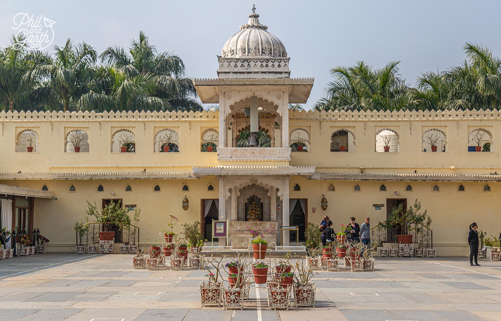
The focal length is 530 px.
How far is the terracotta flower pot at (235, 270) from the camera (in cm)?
1045.3
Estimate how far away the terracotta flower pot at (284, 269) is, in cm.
1035.9
